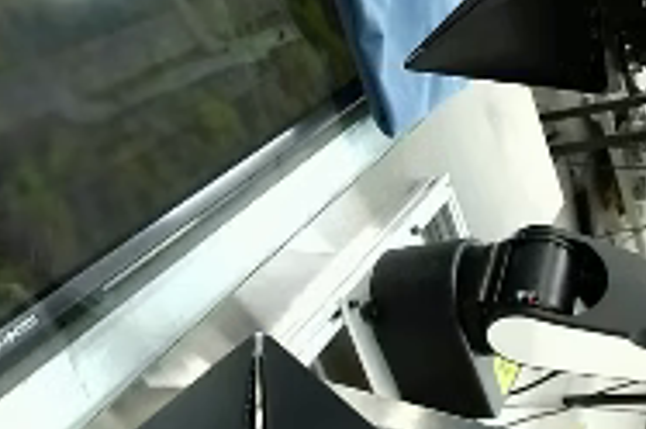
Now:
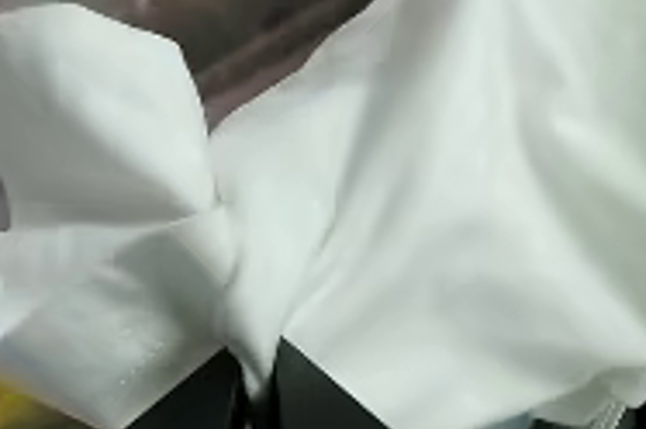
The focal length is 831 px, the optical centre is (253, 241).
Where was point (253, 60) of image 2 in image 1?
out of view
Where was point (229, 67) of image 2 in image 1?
out of view
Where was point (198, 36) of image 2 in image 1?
out of view
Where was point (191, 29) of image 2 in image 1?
out of view
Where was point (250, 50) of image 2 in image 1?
out of view
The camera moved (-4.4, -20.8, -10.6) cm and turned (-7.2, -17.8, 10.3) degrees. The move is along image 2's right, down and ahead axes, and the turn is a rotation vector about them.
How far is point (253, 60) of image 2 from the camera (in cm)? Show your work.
Match in image 1: out of view, so can't triangulate
Estimated depth: about 53.3 cm
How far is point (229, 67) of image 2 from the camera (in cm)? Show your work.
Match in image 1: out of view, so can't triangulate
Estimated depth: about 52.2 cm
